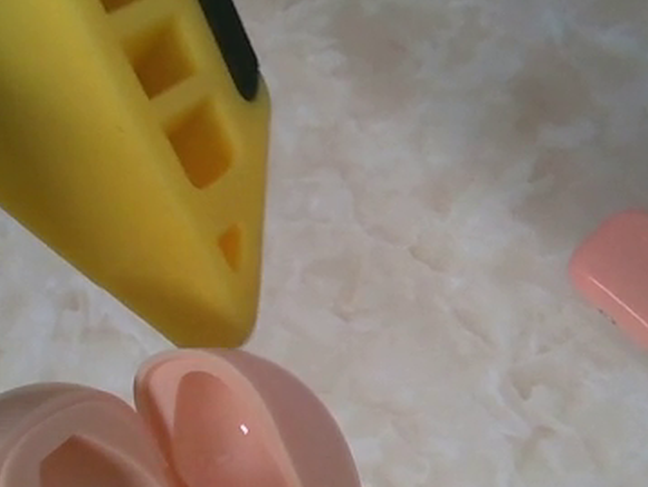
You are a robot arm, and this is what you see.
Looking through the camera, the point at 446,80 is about 36.8cm away.
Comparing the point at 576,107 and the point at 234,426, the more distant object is the point at 576,107.
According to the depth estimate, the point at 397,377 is 31.0cm from the camera.
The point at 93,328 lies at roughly 36.0cm from the camera.
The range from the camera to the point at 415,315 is 32.0cm.
